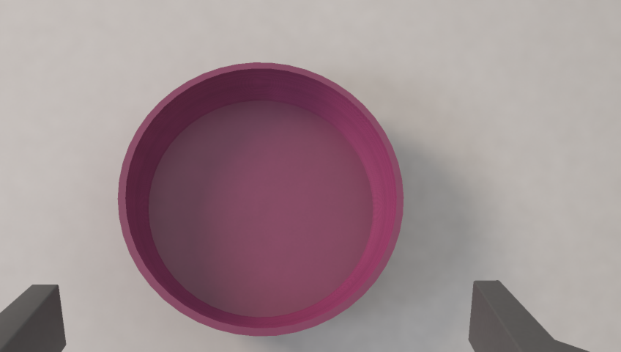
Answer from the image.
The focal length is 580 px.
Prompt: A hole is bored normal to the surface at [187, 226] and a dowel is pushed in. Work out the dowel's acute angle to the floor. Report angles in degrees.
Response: 90

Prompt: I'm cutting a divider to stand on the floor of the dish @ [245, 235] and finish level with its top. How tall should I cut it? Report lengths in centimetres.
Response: 1.8

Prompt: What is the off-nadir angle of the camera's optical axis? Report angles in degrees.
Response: 19

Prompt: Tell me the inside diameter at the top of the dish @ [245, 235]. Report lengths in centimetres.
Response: 10.0

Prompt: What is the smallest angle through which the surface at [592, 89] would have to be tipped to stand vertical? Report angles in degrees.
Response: 90

